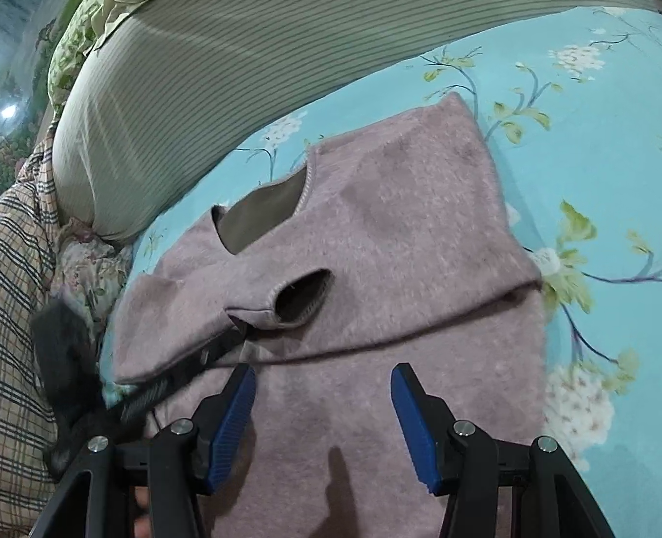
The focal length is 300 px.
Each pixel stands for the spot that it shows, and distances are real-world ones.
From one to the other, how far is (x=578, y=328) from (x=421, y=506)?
0.124 meters

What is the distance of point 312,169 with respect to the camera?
28.9cm

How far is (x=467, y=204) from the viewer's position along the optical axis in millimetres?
170

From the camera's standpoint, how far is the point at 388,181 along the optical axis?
0.227 m

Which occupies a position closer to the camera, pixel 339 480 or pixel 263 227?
pixel 339 480

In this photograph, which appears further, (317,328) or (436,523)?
(317,328)

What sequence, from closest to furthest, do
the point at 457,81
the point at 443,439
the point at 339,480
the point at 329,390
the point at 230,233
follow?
the point at 443,439 < the point at 339,480 < the point at 329,390 < the point at 457,81 < the point at 230,233

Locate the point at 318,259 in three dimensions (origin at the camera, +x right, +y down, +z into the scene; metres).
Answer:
(-0.009, -0.008, 0.234)

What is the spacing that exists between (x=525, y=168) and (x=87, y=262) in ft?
2.648

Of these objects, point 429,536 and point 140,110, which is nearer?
point 429,536

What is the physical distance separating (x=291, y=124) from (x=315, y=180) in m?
0.130

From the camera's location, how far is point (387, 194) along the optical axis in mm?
221

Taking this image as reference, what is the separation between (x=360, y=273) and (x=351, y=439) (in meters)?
0.107

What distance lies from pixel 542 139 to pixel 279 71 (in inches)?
13.03

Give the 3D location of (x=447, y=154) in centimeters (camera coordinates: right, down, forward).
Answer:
(8.5, -8.5, 19.8)

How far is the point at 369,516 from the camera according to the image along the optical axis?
124mm

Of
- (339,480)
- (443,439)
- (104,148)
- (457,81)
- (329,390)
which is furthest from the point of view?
(104,148)

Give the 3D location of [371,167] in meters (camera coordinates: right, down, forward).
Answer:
(0.034, -0.086, 0.244)

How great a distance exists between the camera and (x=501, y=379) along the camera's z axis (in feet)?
0.409

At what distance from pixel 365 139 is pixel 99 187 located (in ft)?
1.850

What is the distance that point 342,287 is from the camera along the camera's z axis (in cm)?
20.4

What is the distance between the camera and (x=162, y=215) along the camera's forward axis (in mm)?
523

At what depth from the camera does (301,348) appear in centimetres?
20.1
